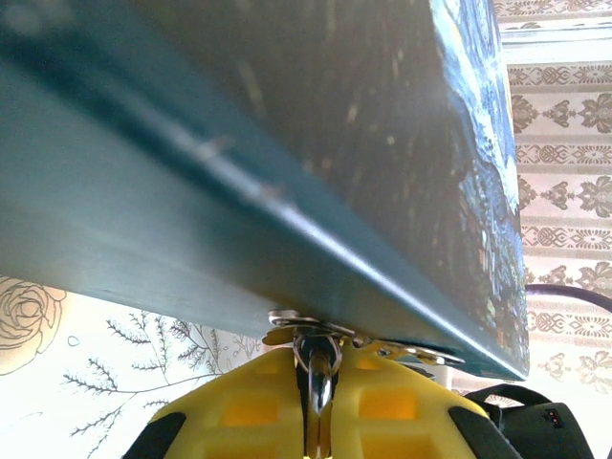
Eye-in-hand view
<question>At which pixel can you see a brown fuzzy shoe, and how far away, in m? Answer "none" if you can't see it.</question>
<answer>none</answer>
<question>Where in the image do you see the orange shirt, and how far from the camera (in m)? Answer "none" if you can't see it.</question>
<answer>none</answer>
<question>Guess how far the blue painted box located at [287, 143] is from the lens. A rough figure will do. Answer "none" if you can't see it.</question>
<answer>0.03 m</answer>
<question>How far off is the metal hasp from whoever took this picture? A rough figure will do. Answer "none" if you can't see it.</question>
<answer>0.08 m</answer>
<question>Depth estimate for the point at [590, 386], please. A rough figure will do.</question>
<answer>0.58 m</answer>
